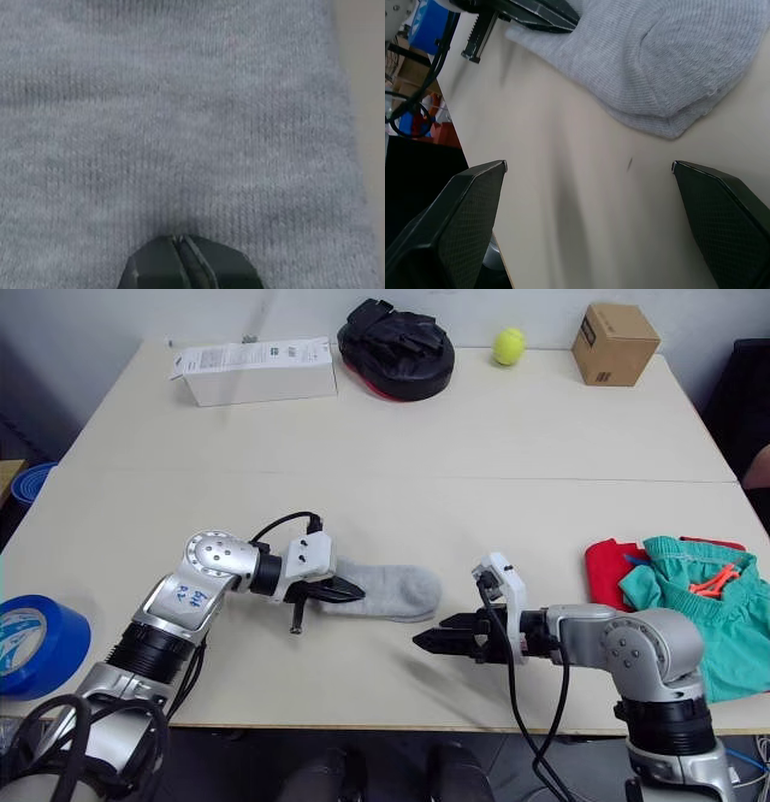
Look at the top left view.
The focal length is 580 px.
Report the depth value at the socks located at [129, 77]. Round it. 11 cm.
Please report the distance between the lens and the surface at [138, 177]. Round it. 10 cm.
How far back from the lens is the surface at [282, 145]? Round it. 10 cm.
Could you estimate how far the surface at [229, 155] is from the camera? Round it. 10 cm.
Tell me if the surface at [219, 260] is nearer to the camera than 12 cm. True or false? True.
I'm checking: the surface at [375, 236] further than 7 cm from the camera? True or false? True.
